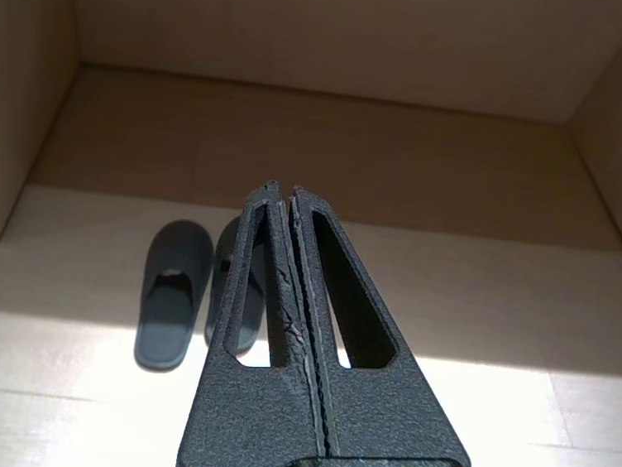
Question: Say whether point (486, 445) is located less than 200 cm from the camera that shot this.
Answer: Yes

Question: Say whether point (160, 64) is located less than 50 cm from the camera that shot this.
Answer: No

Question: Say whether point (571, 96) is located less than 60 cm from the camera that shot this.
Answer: No

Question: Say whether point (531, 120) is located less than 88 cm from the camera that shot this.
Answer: No

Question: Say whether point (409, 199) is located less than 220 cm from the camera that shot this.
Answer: Yes

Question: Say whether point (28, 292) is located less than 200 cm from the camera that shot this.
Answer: Yes

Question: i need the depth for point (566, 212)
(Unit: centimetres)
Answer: 114.2 cm

